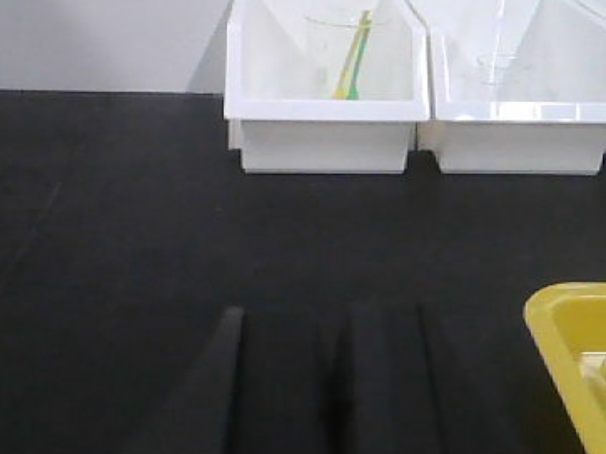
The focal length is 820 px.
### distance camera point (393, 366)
The distance from the camera to point (393, 366) is 97 millimeters.

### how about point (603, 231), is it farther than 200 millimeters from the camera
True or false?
True.

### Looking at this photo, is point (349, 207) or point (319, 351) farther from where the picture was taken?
Between point (349, 207) and point (319, 351), the greater distance from the camera belongs to point (349, 207).

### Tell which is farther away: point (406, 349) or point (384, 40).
Of the pair point (406, 349) and point (384, 40), the one farther out is point (384, 40).

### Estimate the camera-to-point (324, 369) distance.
Along the camera's viewing axis, point (324, 369) is 102 millimeters out.

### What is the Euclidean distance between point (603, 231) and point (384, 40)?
As the crow flies, point (603, 231) to point (384, 40) is 246 millimeters.

